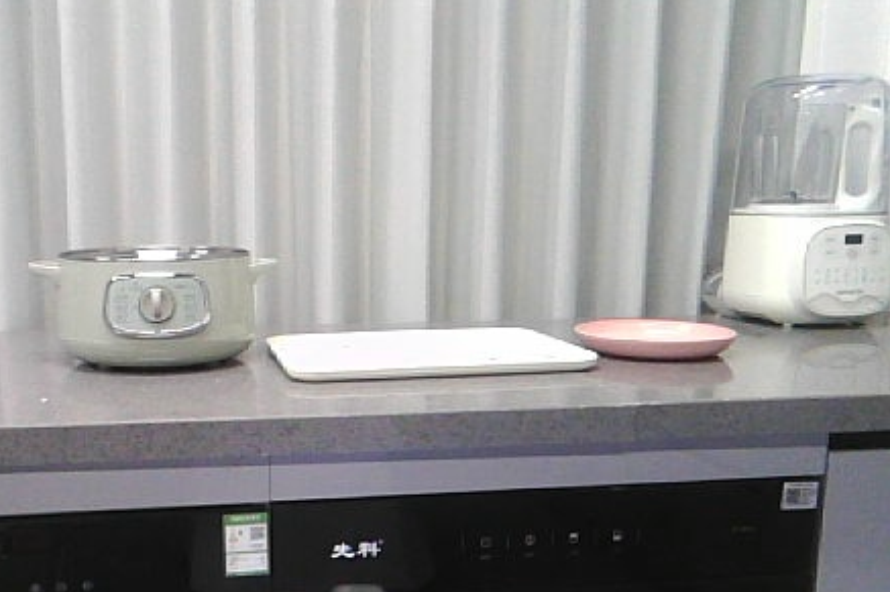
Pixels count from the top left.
Question: Suppose a calibration error shifted a marker from the round knob to the white blender. In which direction is the shift, left or right?
A. right
B. left
Answer: A.

Question: If you walked around to the far side and faced the camera, would the round knob be on your left or right relative to the white blender?
A. left
B. right
Answer: B.

